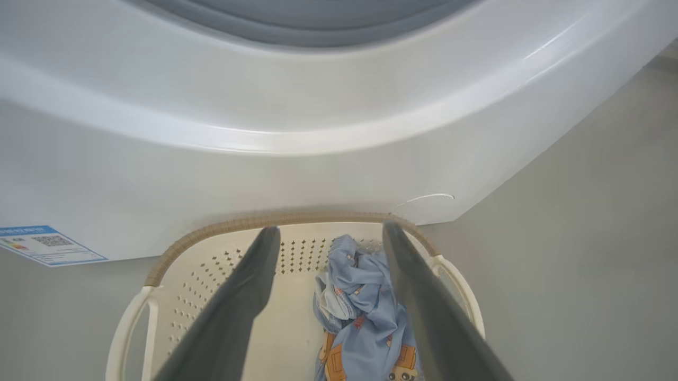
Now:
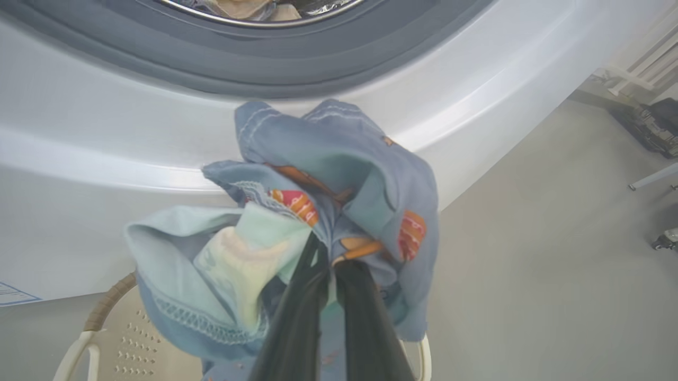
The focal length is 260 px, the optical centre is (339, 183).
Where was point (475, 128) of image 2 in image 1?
[578, 67]
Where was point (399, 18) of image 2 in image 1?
out of view
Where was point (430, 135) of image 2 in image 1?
[521, 76]
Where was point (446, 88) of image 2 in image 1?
[549, 12]
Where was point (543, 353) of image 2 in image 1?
[618, 337]
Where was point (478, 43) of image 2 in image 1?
out of view
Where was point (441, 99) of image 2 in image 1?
[540, 29]
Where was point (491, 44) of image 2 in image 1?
out of view
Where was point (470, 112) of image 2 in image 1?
[576, 45]
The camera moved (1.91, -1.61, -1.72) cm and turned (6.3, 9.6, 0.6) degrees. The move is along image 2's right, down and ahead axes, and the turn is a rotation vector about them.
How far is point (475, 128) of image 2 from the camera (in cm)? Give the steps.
Match in image 1: (578, 67)
Lens distortion: too large to triangulate
Depth by eye ≈ 24.3 cm
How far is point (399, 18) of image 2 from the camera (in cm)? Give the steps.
Match in image 1: out of view, so can't triangulate
Depth by eye ≈ 17.9 cm
